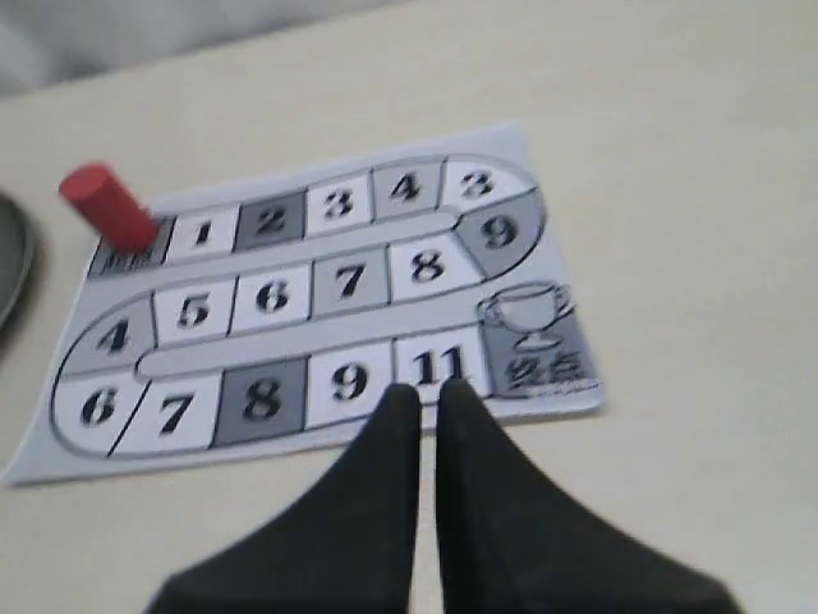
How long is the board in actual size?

approx. 11.6 inches

